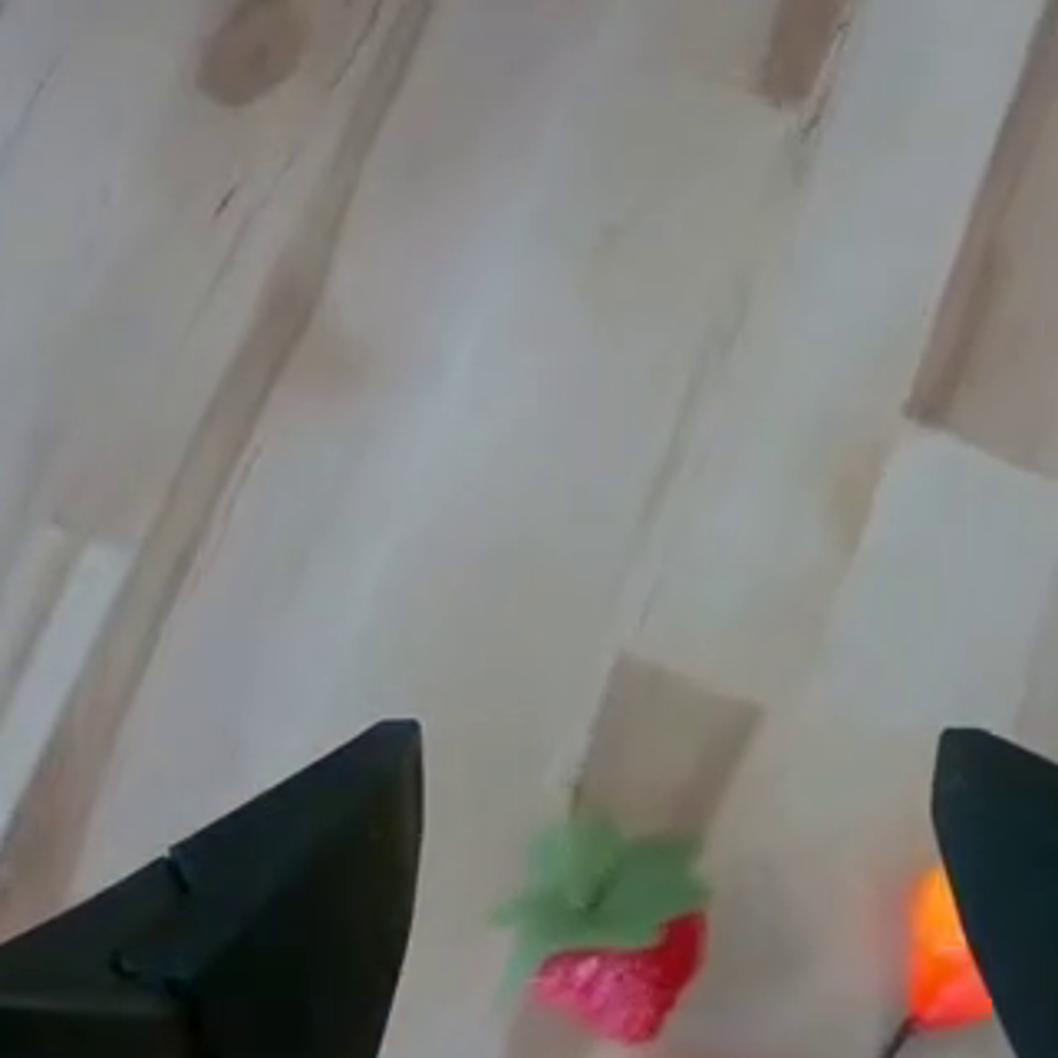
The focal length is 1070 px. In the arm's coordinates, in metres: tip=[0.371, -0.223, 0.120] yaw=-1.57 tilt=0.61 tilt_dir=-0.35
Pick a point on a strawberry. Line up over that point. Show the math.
Strawberry: at (611, 924)
Where the gripper would land: (508, 812)
Offset right in the picture ≈ 0.015 m
Offset up in the picture ≈ -0.019 m
Picture right, in the arm's axes = (cos(yaw), sin(yaw)) = (cos(-1.57), sin(-1.57)) = (0.001, -1.000)
Picture up, in the arm's axes = (-sin(yaw), cos(yaw)) = (1.000, 0.001)
Move = offset right × picture right + offset up × picture up = 0.015 × (0.001, -1.000) + (-0.019) × (1.000, 0.001) = (-0.019, -0.015) m
Goal = tip + move = (0.371, -0.223) + (-0.019, -0.015) = (0.352, -0.238) m
Length of the move = √((-0.019)² + (-0.015)²) = 0.024 m
Lined up before the move (within 0.02 m)? 0.024 ≥ 0.02, so no
